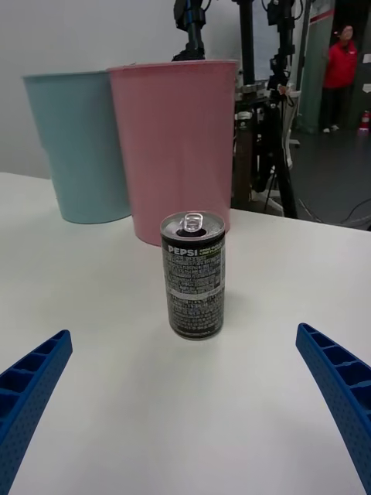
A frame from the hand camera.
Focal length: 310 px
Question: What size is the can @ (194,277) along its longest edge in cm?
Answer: 11.3 centimetres

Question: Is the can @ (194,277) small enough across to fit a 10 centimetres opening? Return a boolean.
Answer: True

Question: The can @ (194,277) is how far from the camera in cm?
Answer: 23.7 centimetres

